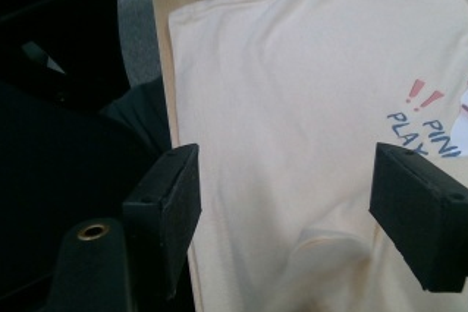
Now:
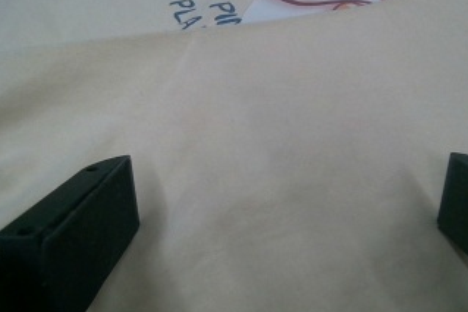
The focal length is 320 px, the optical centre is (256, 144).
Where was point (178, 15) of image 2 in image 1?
[395, 128]
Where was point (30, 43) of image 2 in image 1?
[286, 144]
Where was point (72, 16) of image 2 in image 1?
[312, 122]
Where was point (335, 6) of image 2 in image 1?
out of view
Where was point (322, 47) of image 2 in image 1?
out of view
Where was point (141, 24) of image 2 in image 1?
[368, 134]
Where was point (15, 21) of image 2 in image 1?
[270, 122]
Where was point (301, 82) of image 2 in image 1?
out of view
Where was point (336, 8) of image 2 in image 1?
out of view
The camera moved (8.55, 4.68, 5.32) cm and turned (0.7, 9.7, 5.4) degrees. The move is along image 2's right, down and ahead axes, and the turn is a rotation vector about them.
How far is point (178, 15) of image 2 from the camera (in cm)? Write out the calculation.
Match in image 1: (395, 128)
Lens distortion: small
Without the rotation = (395, 128) rotated by (-0.7, -9.7, -5.4) degrees = (333, 123)
Parallax in x = 333 - 178 = 155 px
Pixels from centre = 333 - 256 = 77 px
Depth = (focal length * move right - pixels from centre * move ahead) / parallax = (320 * 8.55 - 77 * 5.32) / 155 = (2736 - 409.64) / 155 = 2326.36 / 155 = 15.0 cm
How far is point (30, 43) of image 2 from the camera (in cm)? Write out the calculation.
Match in image 1: (286, 144)
Lens distortion: small
Without the rotation = (286, 144) rotated by (-0.7, -9.7, -5.4) degrees = (232, 148)
Parallax in x = 232 - 30 = 202 px
Pixels from centre = 232 - 256 = -24 px
Depth = (focal length * move right - pixels from centre * move ahead) / parallax = (320 * 8.55 - (-24) * 5.32) / 202 = (2736 - (-127.68)) / 202 = 2863.68 / 202 = 14.2 cm
